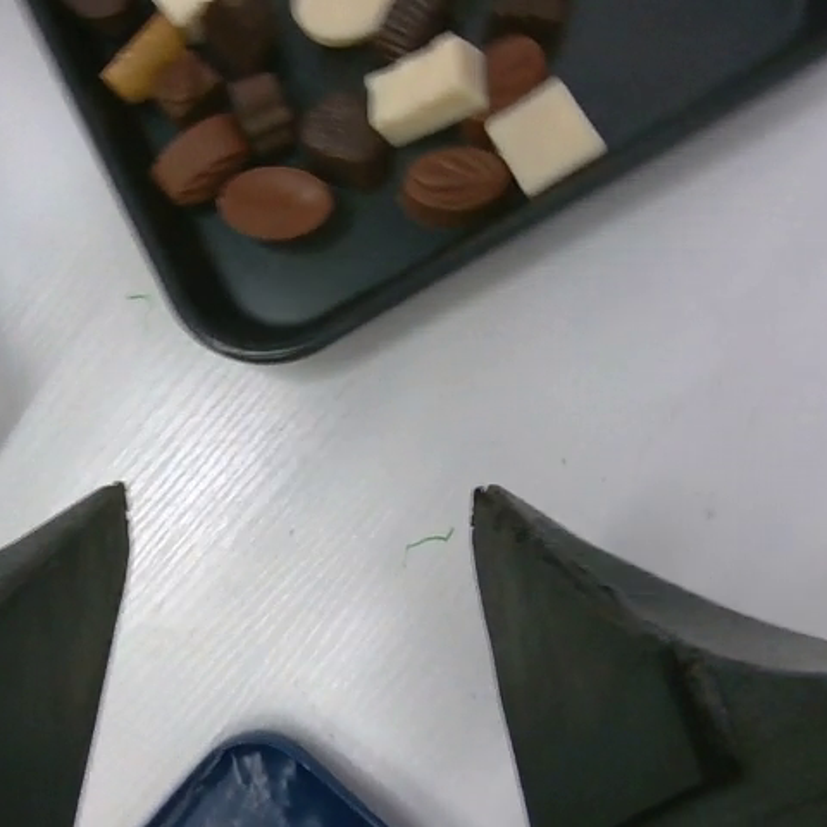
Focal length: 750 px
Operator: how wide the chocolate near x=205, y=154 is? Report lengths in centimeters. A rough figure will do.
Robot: 2 centimeters
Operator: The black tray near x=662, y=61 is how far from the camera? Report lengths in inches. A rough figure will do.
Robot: 9 inches
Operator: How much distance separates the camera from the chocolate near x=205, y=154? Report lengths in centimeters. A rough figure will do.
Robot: 25 centimeters
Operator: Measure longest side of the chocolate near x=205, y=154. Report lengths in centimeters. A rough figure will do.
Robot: 3 centimeters
